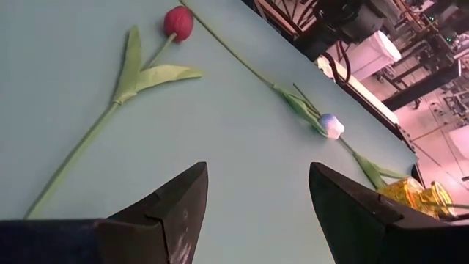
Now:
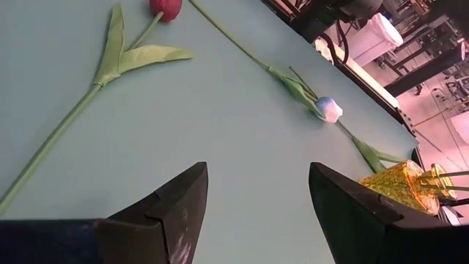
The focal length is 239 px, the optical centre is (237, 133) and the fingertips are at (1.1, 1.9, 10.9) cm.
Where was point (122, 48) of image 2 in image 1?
[139, 68]
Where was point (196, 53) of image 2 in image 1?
[206, 71]
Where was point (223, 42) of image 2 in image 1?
[231, 61]
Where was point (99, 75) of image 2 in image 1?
[117, 94]
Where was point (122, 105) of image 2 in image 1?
[138, 122]
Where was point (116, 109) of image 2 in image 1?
[132, 126]
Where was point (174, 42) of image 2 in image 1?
[185, 62]
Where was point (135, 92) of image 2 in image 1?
[150, 109]
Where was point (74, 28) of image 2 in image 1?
[94, 49]
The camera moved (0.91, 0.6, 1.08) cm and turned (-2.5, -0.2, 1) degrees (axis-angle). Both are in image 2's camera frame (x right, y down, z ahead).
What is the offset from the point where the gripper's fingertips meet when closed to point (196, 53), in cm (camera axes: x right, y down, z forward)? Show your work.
In image 1: (206, 71)
Lens distortion: small
Without the rotation = (206, 71) rotated by (2.5, 0.2, -1) degrees = (205, 60)
Parallax in x = 205 - 196 = 9 px, too small to triangulate
Depth ≈ 28.4 cm
Right of the camera = (x - centre x) * depth / focal length = (196 - 237) * 28.4 / 239 = -4.9 cm
Down from the camera = (y - centre y) * depth / focal length = (53 - 133) * 28.4 / 239 = -9.5 cm
From the fingertips = (right, down, depth) - fingertips = (-4.9, -9.5, 28.4) - (1.1, 1.9, 10.9) = (-6.0, -11.4, 17.5) cm
If I closed now, would that point be between the fingertips? no
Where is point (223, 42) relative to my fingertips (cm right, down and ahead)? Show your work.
In image 1: (231, 61)
Lens distortion: small
Without the rotation = (231, 61) rotated by (2.5, 0.2, -1) degrees = (230, 50)
Parallax in y = 50 - 42 = 8 px, too small to triangulate
Depth ≈ 32.3 cm
Right of the camera = (x - centre x) * depth / focal length = (223 - 237) * 32.3 / 239 = -1.9 cm
Down from the camera = (y - centre y) * depth / focal length = (42 - 133) * 32.3 / 239 = -12.3 cm
From the fingertips = (right, down, depth) - fingertips = (-1.9, -12.3, 32.3) - (1.1, 1.9, 10.9) = (-3.0, -14.2, 21.4) cm
If I closed now, would that point be between the fingertips? no
